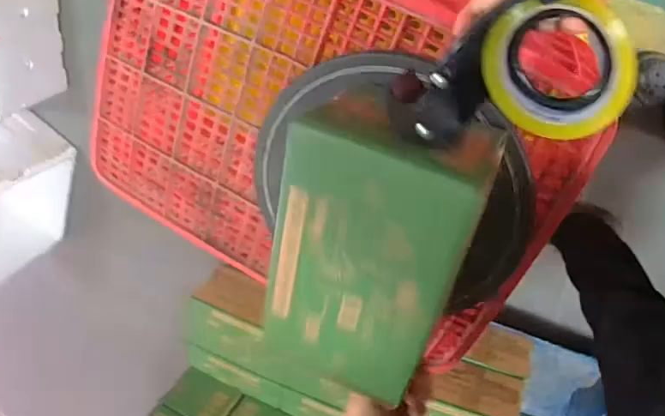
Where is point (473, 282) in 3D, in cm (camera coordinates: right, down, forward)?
(14.5, 7.7, 52.7)

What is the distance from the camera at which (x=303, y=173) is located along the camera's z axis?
37.9 cm

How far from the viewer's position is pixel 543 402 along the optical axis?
49.55 inches

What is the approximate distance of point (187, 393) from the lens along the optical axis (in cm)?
110.1

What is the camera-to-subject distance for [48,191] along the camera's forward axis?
1546mm

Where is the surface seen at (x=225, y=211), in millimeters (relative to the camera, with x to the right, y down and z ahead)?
(-133, 5, 648)

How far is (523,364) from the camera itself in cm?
101.4

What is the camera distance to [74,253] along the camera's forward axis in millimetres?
1876

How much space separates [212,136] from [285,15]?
17.4 cm

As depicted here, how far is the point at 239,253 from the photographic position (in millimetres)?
670

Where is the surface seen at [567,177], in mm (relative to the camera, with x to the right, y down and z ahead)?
(219, -28, 457)

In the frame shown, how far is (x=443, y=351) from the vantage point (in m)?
0.60

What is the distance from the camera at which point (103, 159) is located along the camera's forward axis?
694 mm
